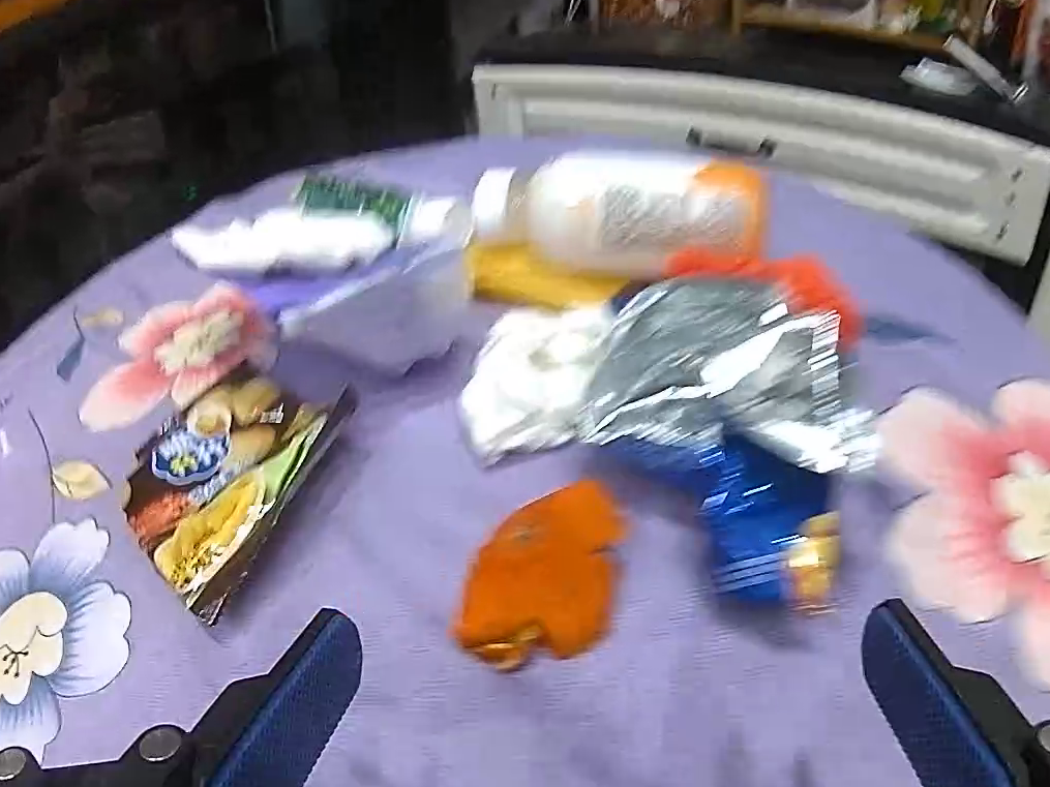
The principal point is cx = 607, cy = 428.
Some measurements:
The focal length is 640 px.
**What are the coordinates, in cm, of the flat food packet in a camera-centered frame with axes x right, y down, z forward?**
(-14.1, 2.0, 21.0)

**Determine the 3D coordinates of the crumpled orange wrapper in the camera frame, defined as x right, y down, z forward, and express them in cm.**
(-2.1, 4.4, 18.2)

**position of the bottle wrt camera, x right, y down, z forward, units cm?**
(0.4, -9.7, 27.4)

